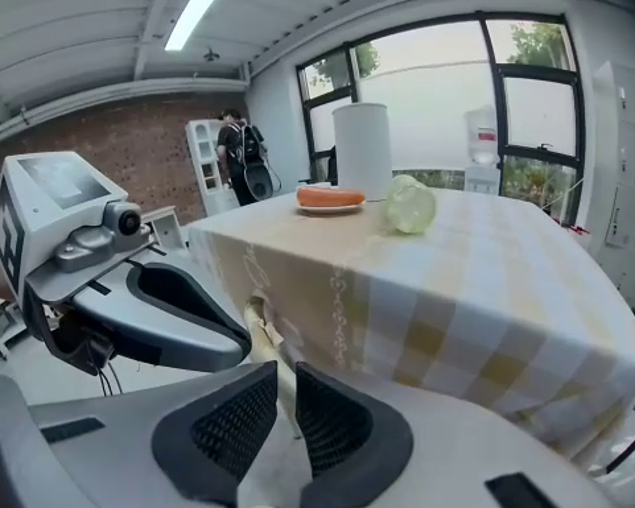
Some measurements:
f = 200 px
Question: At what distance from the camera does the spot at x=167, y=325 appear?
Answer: About 7.8 cm

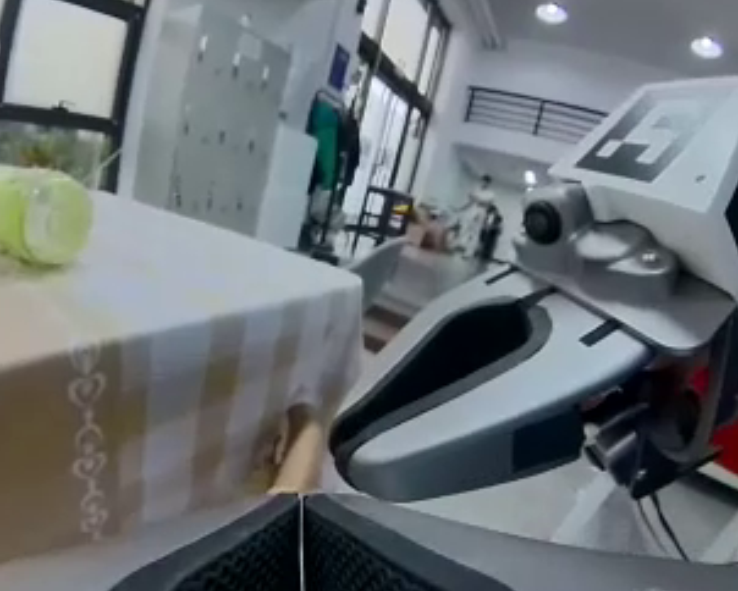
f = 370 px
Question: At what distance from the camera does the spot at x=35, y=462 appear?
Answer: About 11.2 cm

